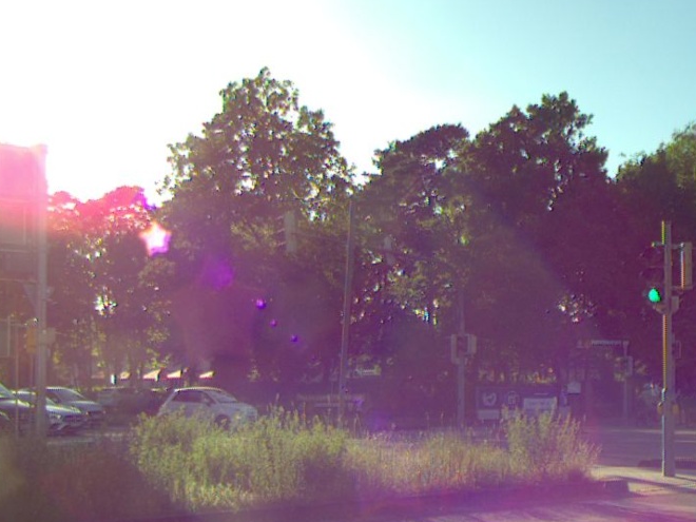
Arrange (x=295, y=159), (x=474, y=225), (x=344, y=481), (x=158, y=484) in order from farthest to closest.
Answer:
(x=474, y=225), (x=295, y=159), (x=344, y=481), (x=158, y=484)

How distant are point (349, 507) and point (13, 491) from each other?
129 inches

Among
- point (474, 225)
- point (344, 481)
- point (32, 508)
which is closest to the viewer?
point (32, 508)

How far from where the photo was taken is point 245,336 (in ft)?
190

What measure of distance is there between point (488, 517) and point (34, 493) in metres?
4.23

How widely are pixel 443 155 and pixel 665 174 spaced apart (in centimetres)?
2185

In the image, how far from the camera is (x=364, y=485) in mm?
10664

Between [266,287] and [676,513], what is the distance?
1720 inches

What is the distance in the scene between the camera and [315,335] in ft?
183

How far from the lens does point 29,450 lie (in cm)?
888

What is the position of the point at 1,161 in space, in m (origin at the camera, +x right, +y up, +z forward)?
(-8.92, 2.43, 26.90)

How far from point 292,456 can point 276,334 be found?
45426 mm

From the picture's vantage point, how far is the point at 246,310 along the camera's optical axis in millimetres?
55612

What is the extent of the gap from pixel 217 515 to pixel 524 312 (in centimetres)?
4872

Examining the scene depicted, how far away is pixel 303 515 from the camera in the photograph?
964cm

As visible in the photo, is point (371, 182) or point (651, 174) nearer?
point (651, 174)

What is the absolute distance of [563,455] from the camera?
1237cm

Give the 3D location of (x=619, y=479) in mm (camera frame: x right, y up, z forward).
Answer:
(3345, -2585, 12668)

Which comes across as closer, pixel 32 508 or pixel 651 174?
pixel 32 508

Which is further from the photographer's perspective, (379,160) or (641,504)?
(379,160)

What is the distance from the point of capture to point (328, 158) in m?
58.1

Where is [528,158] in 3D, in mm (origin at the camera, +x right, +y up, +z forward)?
(10845, 5794, 63531)

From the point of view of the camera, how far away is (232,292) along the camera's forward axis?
175 feet
